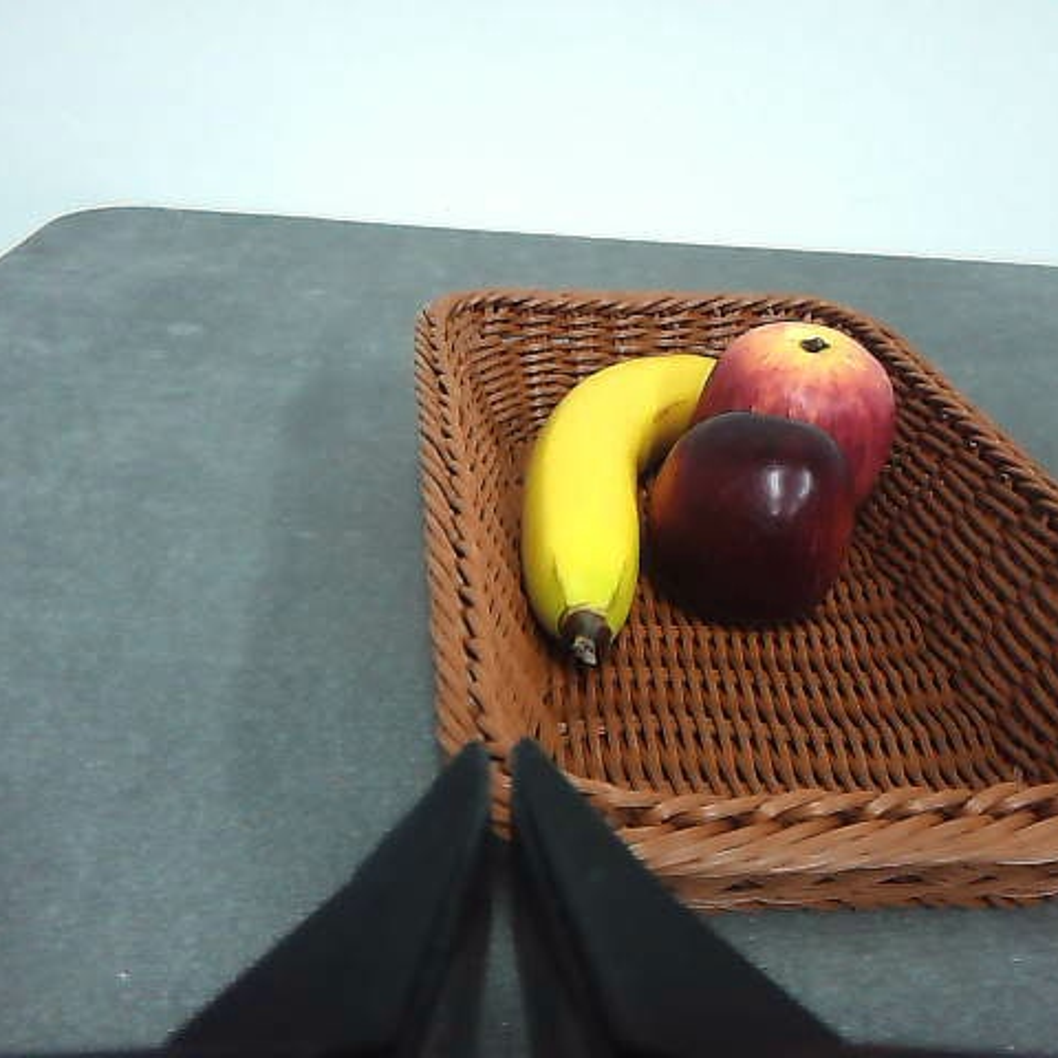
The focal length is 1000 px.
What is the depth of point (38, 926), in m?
0.232
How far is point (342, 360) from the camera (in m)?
0.509
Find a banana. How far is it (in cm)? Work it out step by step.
Location: (620, 419)
Opposite edges: (528, 469), (638, 507)
Size in the image = sqrt((638 - 528)**2 + (507 - 469)**2) = 116 px
Physical size ~ 3.8 cm
Depth = focal length * physical size / size in the image = 1000 * 3.8 / 116 = 32.8 cm
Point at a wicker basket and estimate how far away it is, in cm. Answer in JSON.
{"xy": [966, 737], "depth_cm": 28.8}
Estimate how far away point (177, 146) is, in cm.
67.9
